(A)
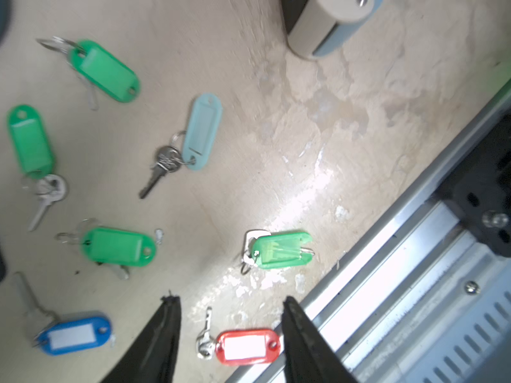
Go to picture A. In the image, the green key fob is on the left.
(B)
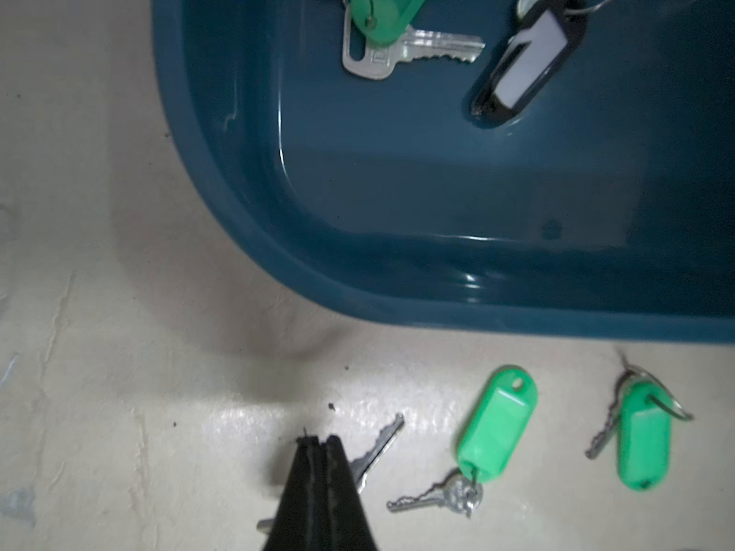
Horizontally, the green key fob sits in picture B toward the right.
